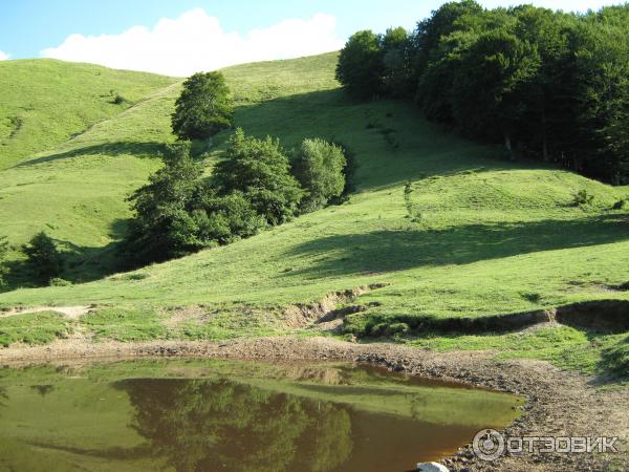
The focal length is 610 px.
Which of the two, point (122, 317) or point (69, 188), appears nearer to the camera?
point (122, 317)

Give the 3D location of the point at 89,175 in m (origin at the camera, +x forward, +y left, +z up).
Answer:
(75.56, 27.63, 7.41)

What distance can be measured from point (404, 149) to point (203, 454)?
204ft

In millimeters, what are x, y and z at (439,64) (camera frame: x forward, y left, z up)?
(75938, -15469, 21165)

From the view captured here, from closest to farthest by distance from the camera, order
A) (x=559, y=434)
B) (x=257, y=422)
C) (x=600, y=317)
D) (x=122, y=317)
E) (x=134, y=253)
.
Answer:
(x=559, y=434) < (x=257, y=422) < (x=600, y=317) < (x=122, y=317) < (x=134, y=253)

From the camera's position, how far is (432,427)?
16.7 m

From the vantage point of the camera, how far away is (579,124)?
62.1 metres

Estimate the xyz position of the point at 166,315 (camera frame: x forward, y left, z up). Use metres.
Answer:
(32.44, 7.82, -4.17)

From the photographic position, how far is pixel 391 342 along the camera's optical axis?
26453 millimetres

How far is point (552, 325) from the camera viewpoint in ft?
79.1

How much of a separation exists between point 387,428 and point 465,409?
9.16 feet

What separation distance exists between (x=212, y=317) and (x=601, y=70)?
49312mm

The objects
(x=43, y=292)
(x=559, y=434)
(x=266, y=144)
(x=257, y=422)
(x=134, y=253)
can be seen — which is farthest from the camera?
(x=266, y=144)

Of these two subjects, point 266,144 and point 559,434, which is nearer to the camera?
point 559,434

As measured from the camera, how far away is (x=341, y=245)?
140 ft

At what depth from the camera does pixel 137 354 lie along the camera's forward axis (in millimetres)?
28250

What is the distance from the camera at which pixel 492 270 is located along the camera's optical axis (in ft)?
110

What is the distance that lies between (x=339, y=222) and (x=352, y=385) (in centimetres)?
2771

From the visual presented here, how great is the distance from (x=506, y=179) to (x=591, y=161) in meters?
14.5

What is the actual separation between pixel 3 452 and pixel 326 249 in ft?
93.5

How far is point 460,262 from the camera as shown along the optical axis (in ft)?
123

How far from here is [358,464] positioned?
14469 millimetres

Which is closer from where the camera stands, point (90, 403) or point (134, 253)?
point (90, 403)
